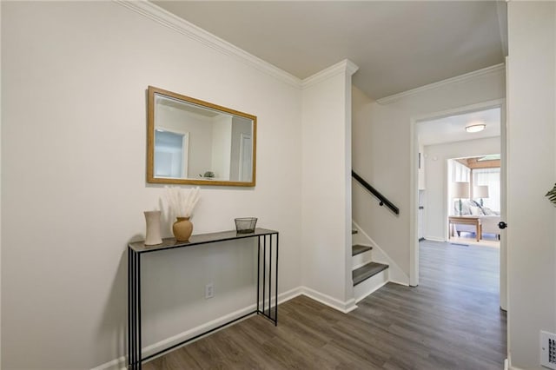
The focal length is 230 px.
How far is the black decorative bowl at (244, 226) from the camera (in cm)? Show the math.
Endpoints: (234, 221), (257, 221)
Actual size ~ 19.3 cm
Size in pixels = 257 - 234 = 23 px
Depth = focal length * actual size / size in pixels = 230 * 19.3 / 23 = 193.0 cm
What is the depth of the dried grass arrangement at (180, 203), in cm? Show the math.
Endpoints: (165, 195), (200, 195)
Actual size ~ 24.3 cm
Size in pixels = 200 - 165 = 35 px
Depth = focal length * actual size / size in pixels = 230 * 24.3 / 35 = 159.7 cm
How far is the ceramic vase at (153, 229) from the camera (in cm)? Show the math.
Endpoints: (152, 210), (153, 245)
Actual size ~ 21.9 cm
Size in pixels = sqrt((153 - 152)**2 + (245 - 210)**2) = 35 px
Depth = focal length * actual size / size in pixels = 230 * 21.9 / 35 = 143.9 cm
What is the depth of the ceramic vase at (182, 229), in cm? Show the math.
Endpoints: (182, 217), (182, 242)
Actual size ~ 16.6 cm
Size in pixels = 242 - 217 = 25 px
Depth = focal length * actual size / size in pixels = 230 * 16.6 / 25 = 152.7 cm
